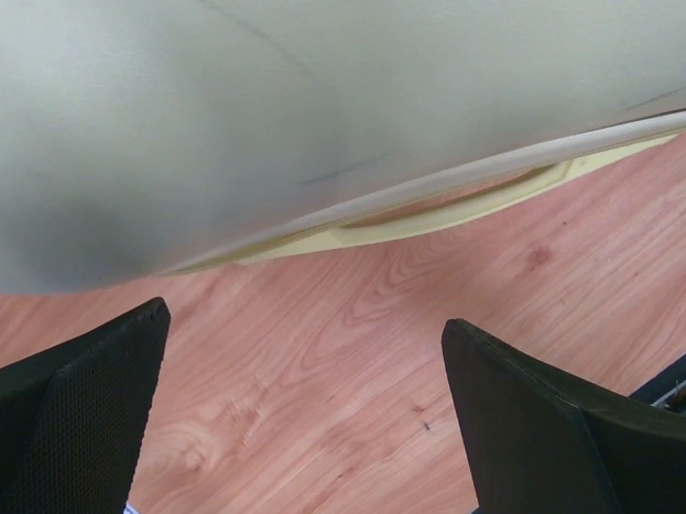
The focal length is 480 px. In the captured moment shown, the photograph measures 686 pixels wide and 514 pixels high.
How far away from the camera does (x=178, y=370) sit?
332 mm

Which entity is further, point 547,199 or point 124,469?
point 547,199

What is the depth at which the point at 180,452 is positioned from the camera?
343 mm

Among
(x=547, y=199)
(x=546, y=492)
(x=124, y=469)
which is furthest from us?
(x=547, y=199)

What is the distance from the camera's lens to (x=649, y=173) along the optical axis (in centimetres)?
31.0

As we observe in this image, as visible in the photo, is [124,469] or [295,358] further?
[295,358]

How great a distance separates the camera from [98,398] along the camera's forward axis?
109 millimetres

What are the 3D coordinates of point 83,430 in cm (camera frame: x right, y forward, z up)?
(-5.8, 10.1, -3.9)

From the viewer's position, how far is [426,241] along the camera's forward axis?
0.32 m

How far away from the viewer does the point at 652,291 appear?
1.059 ft

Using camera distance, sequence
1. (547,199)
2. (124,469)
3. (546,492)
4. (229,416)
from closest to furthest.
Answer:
(546,492)
(124,469)
(547,199)
(229,416)

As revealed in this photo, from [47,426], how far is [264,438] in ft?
0.90

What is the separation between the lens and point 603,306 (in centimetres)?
32.5

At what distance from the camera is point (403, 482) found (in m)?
0.35

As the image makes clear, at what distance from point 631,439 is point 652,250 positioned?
29.5 centimetres

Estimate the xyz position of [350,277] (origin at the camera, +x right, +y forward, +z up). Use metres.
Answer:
(0.004, 0.321, -0.014)

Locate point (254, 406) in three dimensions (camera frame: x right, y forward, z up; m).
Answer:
(-0.064, 0.337, -0.108)

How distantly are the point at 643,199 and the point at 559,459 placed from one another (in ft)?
0.92

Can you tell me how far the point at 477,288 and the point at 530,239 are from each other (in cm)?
4.6

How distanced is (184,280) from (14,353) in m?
0.14

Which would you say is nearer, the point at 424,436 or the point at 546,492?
the point at 546,492

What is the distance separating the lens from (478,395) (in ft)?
0.41
